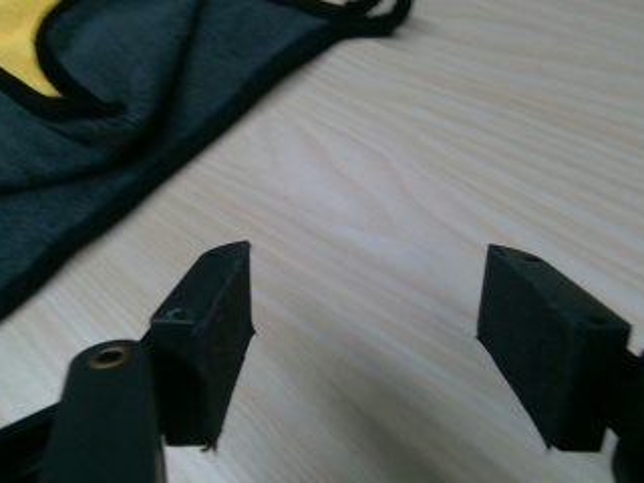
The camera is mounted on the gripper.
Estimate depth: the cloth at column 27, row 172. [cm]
18.3
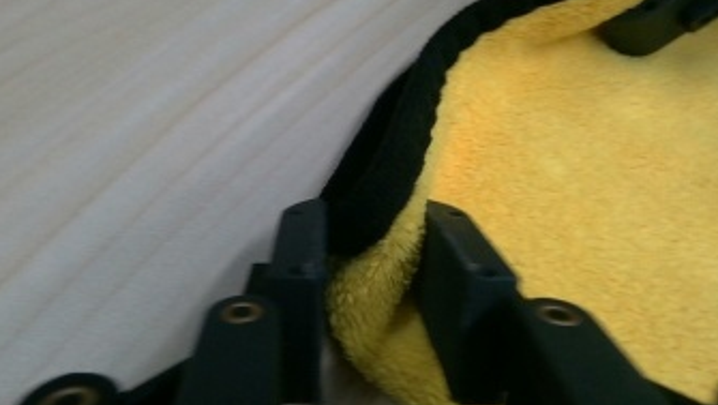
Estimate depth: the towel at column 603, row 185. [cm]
12.3
